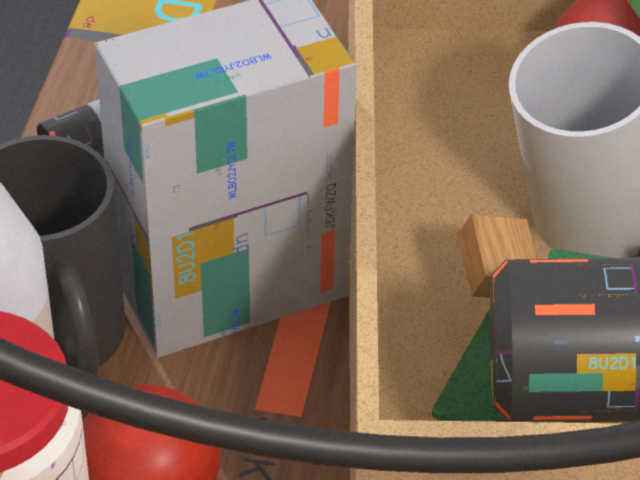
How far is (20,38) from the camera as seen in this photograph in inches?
84.37

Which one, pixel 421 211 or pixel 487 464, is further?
pixel 421 211

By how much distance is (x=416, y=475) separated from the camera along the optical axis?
82.7cm

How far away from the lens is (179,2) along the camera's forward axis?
1187 mm

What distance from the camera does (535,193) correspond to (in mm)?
1015

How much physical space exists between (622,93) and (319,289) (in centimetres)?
18.4

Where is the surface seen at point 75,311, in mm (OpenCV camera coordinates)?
(-111, 32, 912)

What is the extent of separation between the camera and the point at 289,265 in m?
0.990

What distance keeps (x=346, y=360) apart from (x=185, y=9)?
0.933ft

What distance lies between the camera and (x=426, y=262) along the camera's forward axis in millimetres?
1037

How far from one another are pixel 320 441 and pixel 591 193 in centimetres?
43.5

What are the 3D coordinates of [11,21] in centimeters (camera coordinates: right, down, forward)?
(-33.1, -23.5, 216.2)

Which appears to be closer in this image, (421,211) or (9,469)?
(9,469)

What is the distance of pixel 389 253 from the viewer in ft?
3.414

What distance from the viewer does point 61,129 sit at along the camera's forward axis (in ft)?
3.522

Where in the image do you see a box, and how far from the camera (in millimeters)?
[229, 167], 924 millimeters

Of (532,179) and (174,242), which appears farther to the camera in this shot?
(532,179)

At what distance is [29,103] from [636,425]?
155.2 cm

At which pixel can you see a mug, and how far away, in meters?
(78, 254), 0.930 meters
